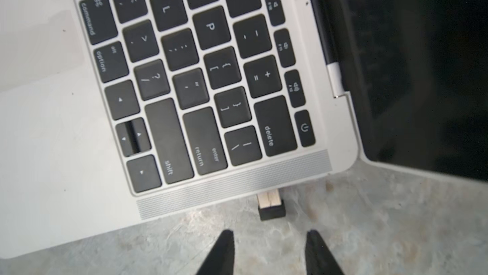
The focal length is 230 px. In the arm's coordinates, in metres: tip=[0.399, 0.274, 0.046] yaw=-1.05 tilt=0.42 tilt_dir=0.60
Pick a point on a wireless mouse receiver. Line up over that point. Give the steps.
Wireless mouse receiver: at (271, 207)
Spot straight below the gripper: (275, 210)
Gap right in the image ≈ -0.003 m
Gap up in the image ≈ 0.001 m
Image right, in the arm's axes = (cos(yaw), sin(yaw)) = (cos(-1.05), sin(-1.05)) = (0.498, -0.867)
Image up, in the arm's axes = (-sin(yaw), cos(yaw)) = (0.867, 0.498)
Move = gap right · image right + gap up · image up = -0.003 · (0.498, -0.867) + 0.001 · (0.867, 0.498) = (-0.001, 0.003) m
Goal = tip + move = (0.399, 0.274) + (-0.001, 0.003) = (0.398, 0.277) m
Distance to move = √((-0.001)² + 0.003²) = 0.003 m
Lined up to begin with (within 0.02 m)? 0.003 < 0.02, so yes
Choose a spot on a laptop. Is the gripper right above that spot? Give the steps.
Laptop: at (34, 122)
Spot straight below the gripper: (275, 210)
Gap right in the image ≈ -0.131 m
Gap up in the image ≈ 0.044 m
Image right, in the arm's axes = (cos(yaw), sin(yaw)) = (cos(-1.05), sin(-1.05)) = (0.498, -0.867)
Image up, in the arm's axes = (-sin(yaw), cos(yaw)) = (0.867, 0.498)
Move = gap right · image right + gap up · image up = -0.131 · (0.498, -0.867) + 0.044 · (0.867, 0.498) = (-0.027, 0.135) m
Goal = tip + move = (0.399, 0.274) + (-0.027, 0.135) = (0.372, 0.409) m
Distance to move = √((-0.027)² + 0.135²) = 0.138 m
Lined up (within 0.02 m)? 0.138 ≥ 0.02, so no
